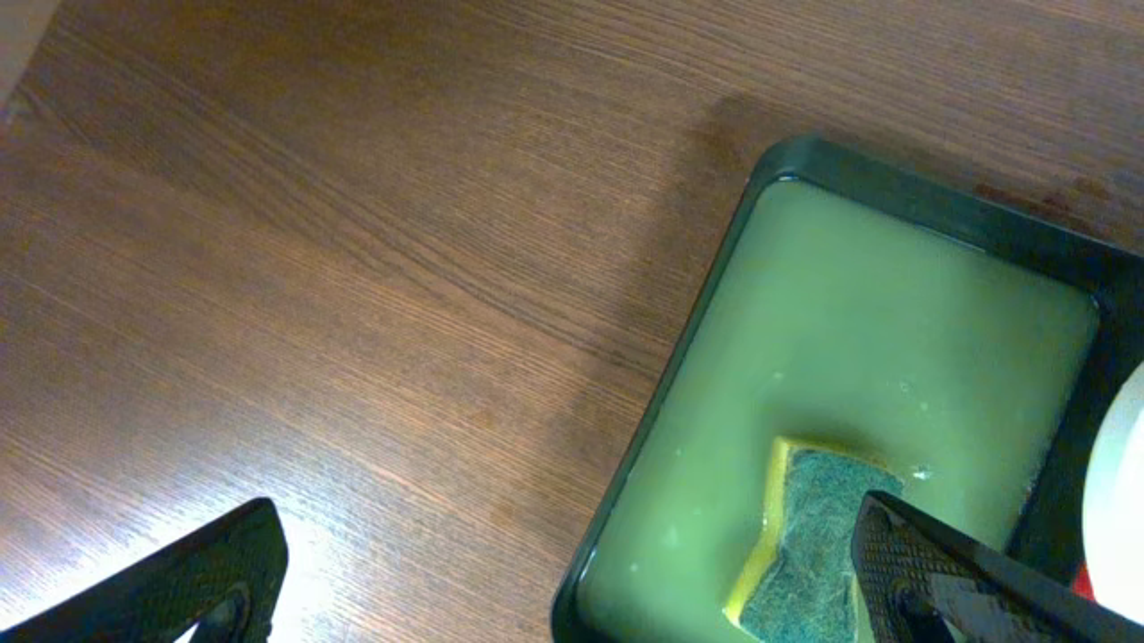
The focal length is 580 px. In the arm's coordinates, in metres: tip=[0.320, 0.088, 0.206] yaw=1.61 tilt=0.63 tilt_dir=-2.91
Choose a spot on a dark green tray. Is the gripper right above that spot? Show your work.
Dark green tray: pixel (1034, 243)
Where the gripper would land: (625, 457)
Offset right in the image ≈ 0.191 m
Offset up in the image ≈ 0.101 m
Image right, in the arm's axes = (cos(yaw), sin(yaw)) = (cos(1.61), sin(1.61)) = (-0.039, 0.999)
Image up, in the arm's axes = (-sin(yaw), cos(yaw)) = (-0.999, -0.039)
Move = offset right · image right + offset up · image up = 0.191 · (-0.039, 0.999) + 0.101 · (-0.999, -0.039) = (-0.108, 0.187) m
New position = tip + move = (0.320, 0.088) + (-0.108, 0.187) = (0.212, 0.275) m
Distance to move = √((-0.108)² + 0.187²) = 0.216 m
Lined up (within 0.02 m)? 0.216 ≥ 0.02, so no
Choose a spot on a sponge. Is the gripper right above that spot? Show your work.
Sponge: pixel (796, 588)
Where the gripper would land: (625, 457)
Offset right in the image ≈ 0.077 m
Offset up in the image ≈ -0.057 m
Image right, in the arm's axes = (cos(yaw), sin(yaw)) = (cos(1.61), sin(1.61)) = (-0.039, 0.999)
Image up, in the arm's axes = (-sin(yaw), cos(yaw)) = (-0.999, -0.039)
Move = offset right · image right + offset up · image up = 0.077 · (-0.039, 0.999) + (-0.057) · (-0.999, -0.039) = (0.054, 0.079) m
New position = tip + move = (0.320, 0.088) + (0.054, 0.079) = (0.374, 0.167) m
Distance to move = √(0.054² + 0.079²) = 0.096 m
Lined up (within 0.02 m)? 0.096 ≥ 0.02, so no
